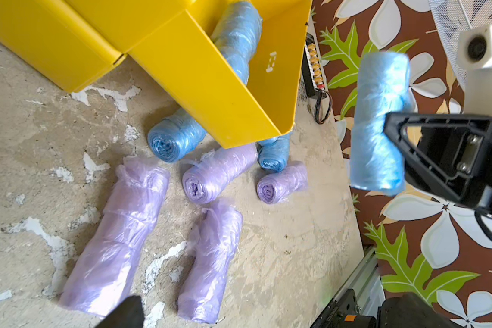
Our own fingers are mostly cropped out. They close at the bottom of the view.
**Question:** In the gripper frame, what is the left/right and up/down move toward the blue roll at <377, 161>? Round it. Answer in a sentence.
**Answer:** To line the gripper up with the blue roll at <377, 161> in its own frame, it should move 8 centimetres to the right and 2 centimetres down.

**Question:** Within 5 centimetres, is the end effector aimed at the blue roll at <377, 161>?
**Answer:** No

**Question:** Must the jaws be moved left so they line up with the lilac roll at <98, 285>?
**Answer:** Yes

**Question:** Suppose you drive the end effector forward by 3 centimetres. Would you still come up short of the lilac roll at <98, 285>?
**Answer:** Yes

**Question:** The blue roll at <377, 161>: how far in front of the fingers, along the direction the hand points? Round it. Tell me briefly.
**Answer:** Still 13 centimetres.

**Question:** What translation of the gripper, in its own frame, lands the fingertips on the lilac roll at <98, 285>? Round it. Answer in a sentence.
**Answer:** Move 11 centimetres to the left, 7 centimetres down and 7 centimetres forward.

